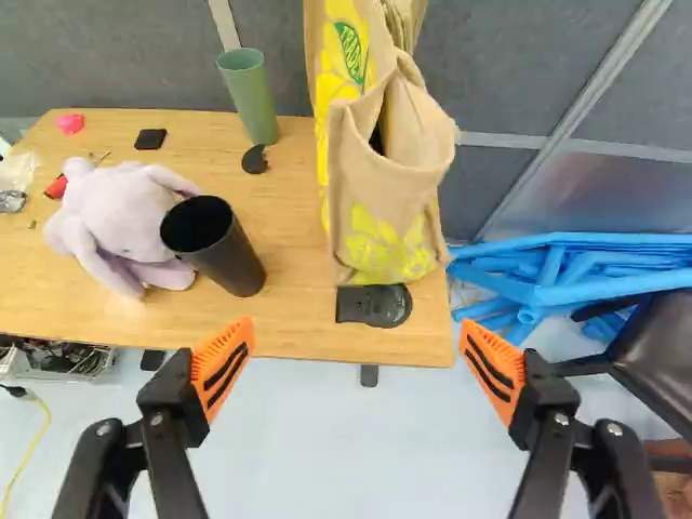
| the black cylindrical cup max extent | 165 millimetres |
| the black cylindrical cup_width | 84 millimetres |
